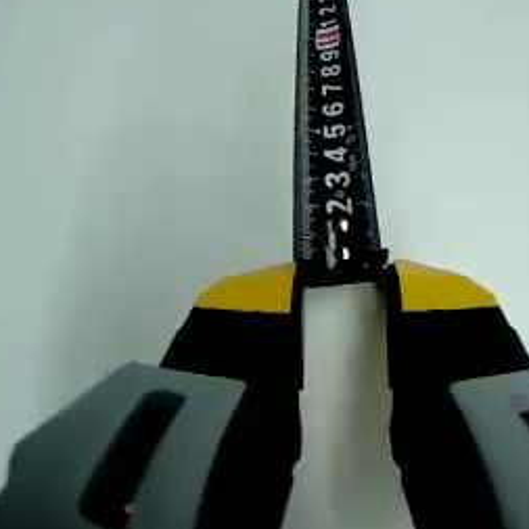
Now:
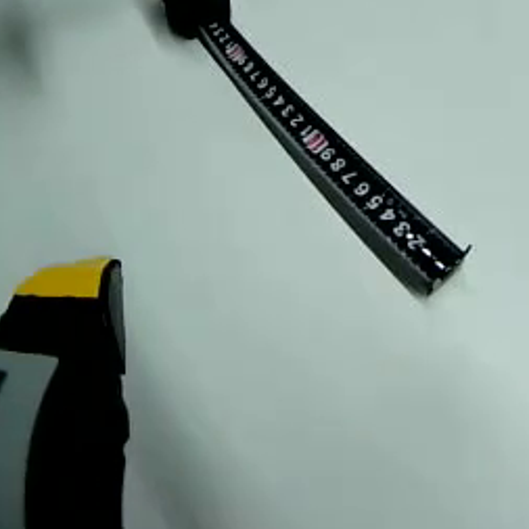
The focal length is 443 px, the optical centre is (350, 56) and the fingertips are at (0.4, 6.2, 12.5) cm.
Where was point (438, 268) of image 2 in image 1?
[338, 254]
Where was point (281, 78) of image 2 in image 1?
out of view
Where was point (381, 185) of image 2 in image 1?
[355, 115]
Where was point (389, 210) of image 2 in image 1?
[343, 149]
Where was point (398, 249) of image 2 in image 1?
[308, 202]
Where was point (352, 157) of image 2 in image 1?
[349, 70]
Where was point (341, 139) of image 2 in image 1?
[353, 43]
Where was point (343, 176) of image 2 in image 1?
[325, 86]
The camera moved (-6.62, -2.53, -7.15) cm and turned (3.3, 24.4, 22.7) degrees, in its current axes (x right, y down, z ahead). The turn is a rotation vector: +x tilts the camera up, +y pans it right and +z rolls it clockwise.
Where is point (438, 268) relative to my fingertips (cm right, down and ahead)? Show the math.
Same point in image 1: (338, 254)
Lens distortion: significant, but it mostly cancels in the depth
Corrected for the turn = (338, 254) rotated by (-3.3, -24.4, -22.7) degrees = (233, 327)
Disparity in x = 233 − 438 = -205 px
Pixels from centre = 233 − 350 = -117 px
Depth = (focal length × move right − pixels from centre × move ahead) ÷ disparity = (443 × (-6.62) − (-117) × (-7.15)) ÷ (-205) = (-2932.66 − 836.55) ÷ (-205) = -3769.21 ÷ (-205) = 18.4 cm
Right of the camera ≈ 4.0 cm
Down from the camera ≈ 9.7 cm
Offset = (right, down, depth) − fingertips = (4.0, 9.7, 18.4) − (0.4, 6.2, 12.5) = (3.6, 3.5, 5.9) cm
Would the fingertips close on that exact spot? no
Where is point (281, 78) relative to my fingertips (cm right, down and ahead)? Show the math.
Same point in image 1: out of view, so can't triangulate
Depth ≈ 27.2 cm
Right of the camera = (x − centre x) × depth ÷ focal length = (281 − 350) × 27.2 ÷ 443 = -4.2 cm
Down from the camera = (y − centre y) × depth ÷ focal length = (78 − 56) × 27.2 ÷ 443 = 1.4 cm
Offset = (right, down, depth) − fingertips = (-4.2, 1.4, 27.2) − (0.4, 6.2, 12.5) = (-4.6, -4.8, 14.7) cm
Would the fingertips close on that exact spot? no
